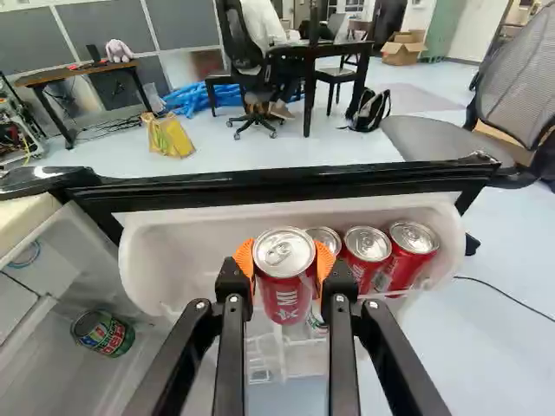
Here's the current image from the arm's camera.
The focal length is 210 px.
I need to know which is nearer the camera, the red can seen at (x=284, y=295) or the yellow bag. The red can
how long the green can seen at (x=101, y=334) is? 0.120 m
Need the closer of the green can seen at (x=101, y=334) and the office chair to the camera. The green can
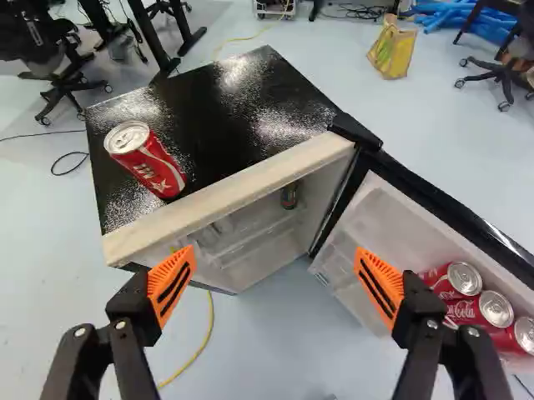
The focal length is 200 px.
I need to know which is nearer the camera, the fridge or the single red can seen at (x=148, y=161). The single red can
Need the closer of the dark can seen at (x=289, y=196) and the open door to the camera. The open door
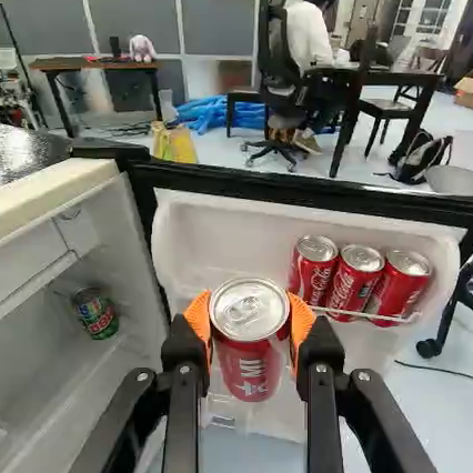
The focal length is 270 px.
I need to know which is nearer the camera, the red metal can seen at (x=250, y=370) or the green-and-red can seen at (x=93, y=314). The red metal can
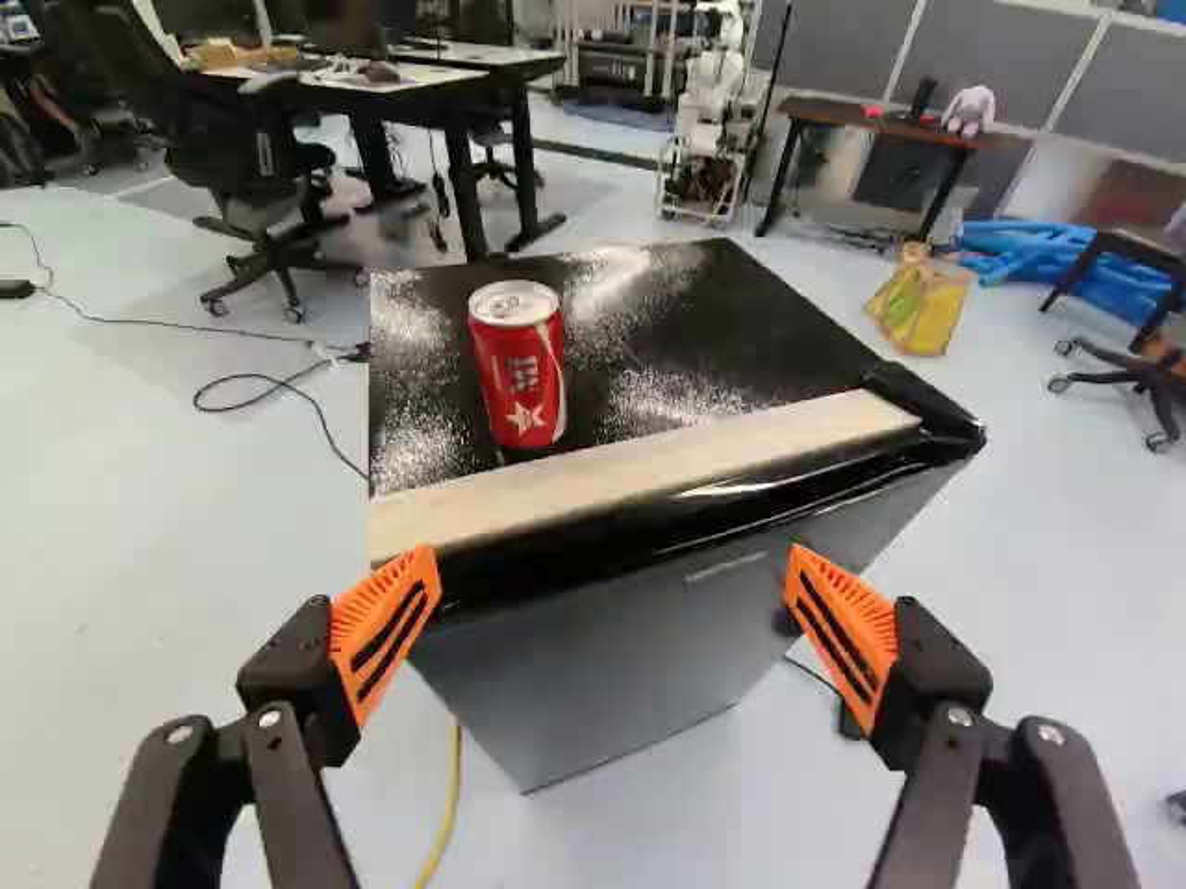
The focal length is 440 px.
I need to know which is nearer the camera, the red can or the fridge door. The red can
